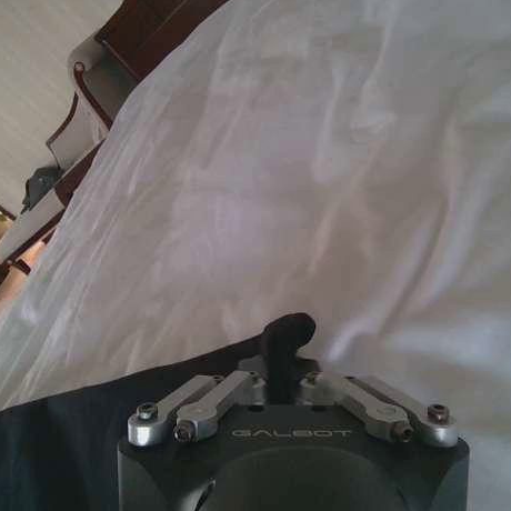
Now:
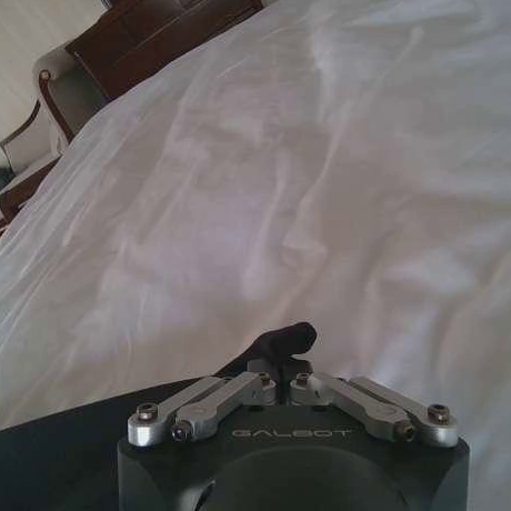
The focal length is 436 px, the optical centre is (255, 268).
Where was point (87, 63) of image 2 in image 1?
[116, 49]
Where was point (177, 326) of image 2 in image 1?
[255, 221]
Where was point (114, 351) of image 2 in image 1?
[198, 257]
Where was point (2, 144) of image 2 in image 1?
[48, 144]
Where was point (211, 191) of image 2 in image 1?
[267, 108]
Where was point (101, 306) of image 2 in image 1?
[177, 226]
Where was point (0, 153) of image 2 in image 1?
[47, 153]
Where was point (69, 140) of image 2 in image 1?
[109, 125]
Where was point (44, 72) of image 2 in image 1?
[78, 64]
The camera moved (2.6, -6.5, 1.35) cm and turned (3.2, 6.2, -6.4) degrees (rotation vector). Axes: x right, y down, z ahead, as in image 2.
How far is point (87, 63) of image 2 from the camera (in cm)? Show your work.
Match in image 1: (116, 49)
Lens distortion: small
Corrected for the turn = (116, 49) rotated by (-3.2, -6.2, 6.4) degrees = (91, 54)
Shift in y = 54 − 63 = -9 px, too small to triangulate
Depth by eye ≈ 271.2 cm
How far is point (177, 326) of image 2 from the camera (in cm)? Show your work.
Match in image 1: (255, 221)
Lens distortion: small
Corrected for the turn = (255, 221) rotated by (-3.2, -6.2, 6.4) degrees = (212, 243)
Shift in y = 243 − 326 = -83 px
Pixels from centre = 243 − 268 = -25 px
Depth = (focal length × move down − pixels from centre × move ahead) ÷ shift = (436 × (-6.5) − (-25) × 1.35) ÷ (-83) = (-2834 − (-33.75)) ÷ (-83) = -2800.25 ÷ (-83) = 33.7 cm
